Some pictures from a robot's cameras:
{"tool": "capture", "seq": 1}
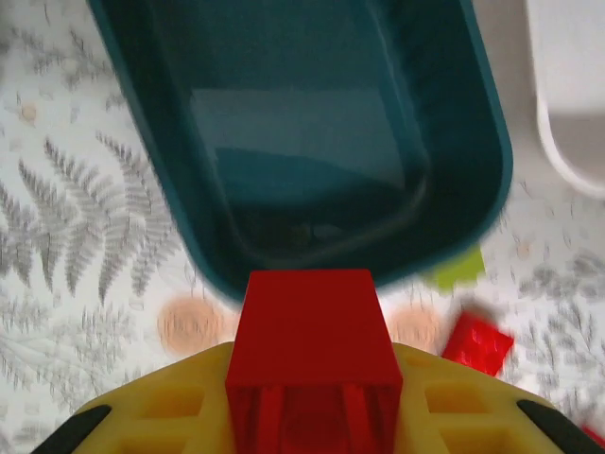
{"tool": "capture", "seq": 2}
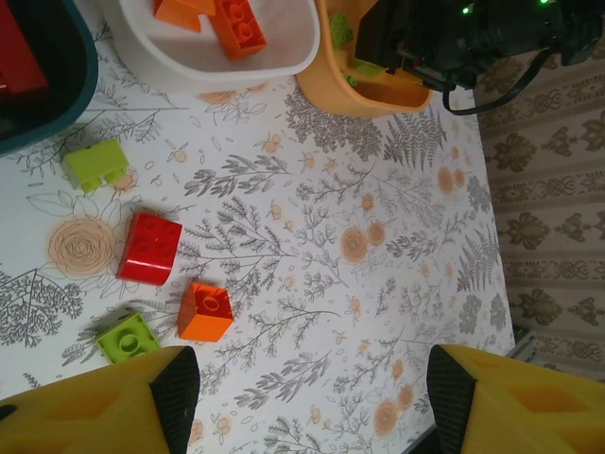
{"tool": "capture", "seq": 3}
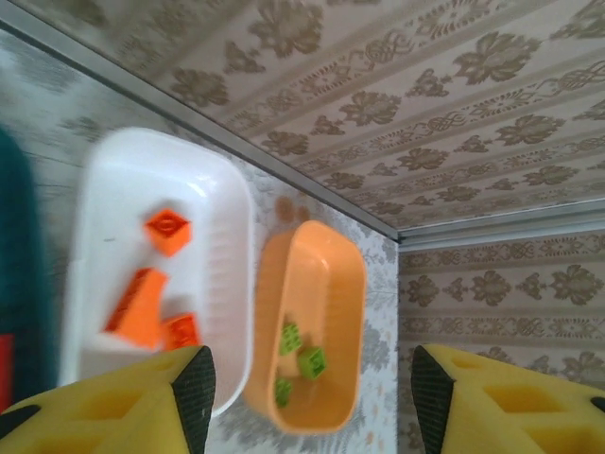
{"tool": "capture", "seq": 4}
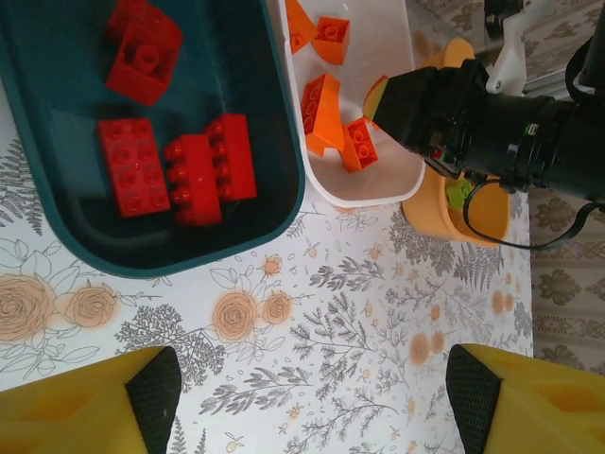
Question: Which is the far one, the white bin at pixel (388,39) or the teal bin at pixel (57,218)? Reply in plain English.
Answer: Between the white bin at pixel (388,39) and the teal bin at pixel (57,218), the more distant from the lens is the white bin.

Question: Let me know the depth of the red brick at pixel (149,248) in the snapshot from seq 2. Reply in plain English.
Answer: The red brick at pixel (149,248) in the snapshot from seq 2 sits 25.6 cm from the camera.

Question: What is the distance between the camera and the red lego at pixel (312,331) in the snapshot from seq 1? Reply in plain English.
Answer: In camera coordinates, the red lego at pixel (312,331) in the snapshot from seq 1 has a depth of 7.6 cm.

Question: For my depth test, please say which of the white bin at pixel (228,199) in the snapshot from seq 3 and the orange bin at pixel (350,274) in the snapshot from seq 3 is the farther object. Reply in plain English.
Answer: Seen from the camera, of the white bin at pixel (228,199) in the snapshot from seq 3 and the orange bin at pixel (350,274) in the snapshot from seq 3 the further one is the orange bin.

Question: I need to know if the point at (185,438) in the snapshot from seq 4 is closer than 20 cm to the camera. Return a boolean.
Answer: False

